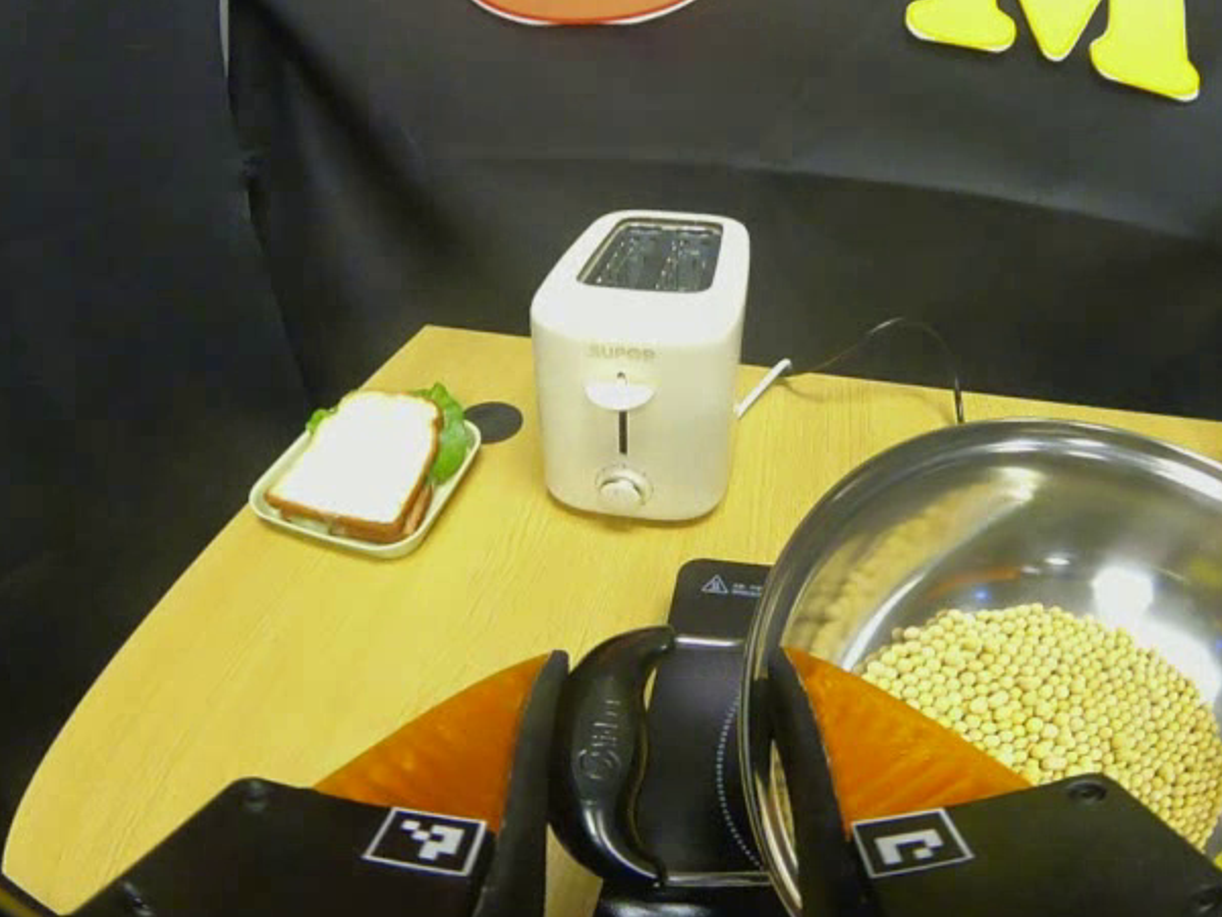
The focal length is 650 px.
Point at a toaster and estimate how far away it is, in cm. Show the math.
Pixel: (638, 359)
Edge pixels: (534, 354), (738, 374)
Size in the image = √((738 - 534)² + (374 - 354)²) = 205 px
Actual size ≈ 11.2 cm
Depth = focal length · actual size / size in the image = 650 · 11.2 / 205 = 35.5 cm
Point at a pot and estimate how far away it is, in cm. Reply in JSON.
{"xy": [1080, 618], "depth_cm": 21.8}
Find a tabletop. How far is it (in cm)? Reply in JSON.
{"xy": [286, 636], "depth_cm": 29.1}
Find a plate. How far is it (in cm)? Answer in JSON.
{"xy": [394, 549], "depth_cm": 34.6}
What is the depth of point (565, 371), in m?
0.346
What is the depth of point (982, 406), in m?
0.550
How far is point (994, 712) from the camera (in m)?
0.181
